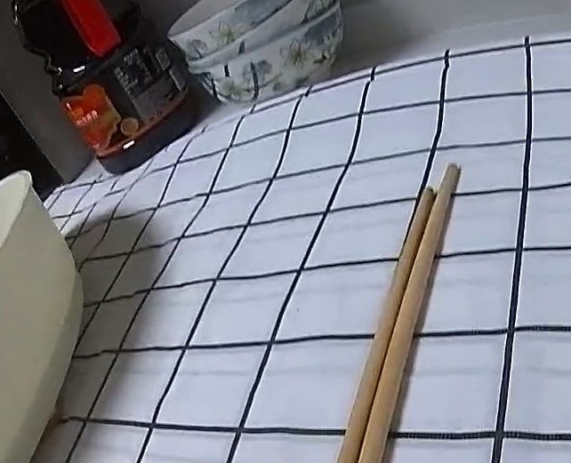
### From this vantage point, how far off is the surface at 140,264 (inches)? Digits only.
12.6

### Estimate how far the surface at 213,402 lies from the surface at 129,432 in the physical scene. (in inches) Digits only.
1.7

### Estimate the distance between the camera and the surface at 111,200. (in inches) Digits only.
16.3

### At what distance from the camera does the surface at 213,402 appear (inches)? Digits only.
8.1

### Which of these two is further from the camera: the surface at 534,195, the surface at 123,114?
surface at 123,114

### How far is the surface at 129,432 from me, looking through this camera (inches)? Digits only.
8.5

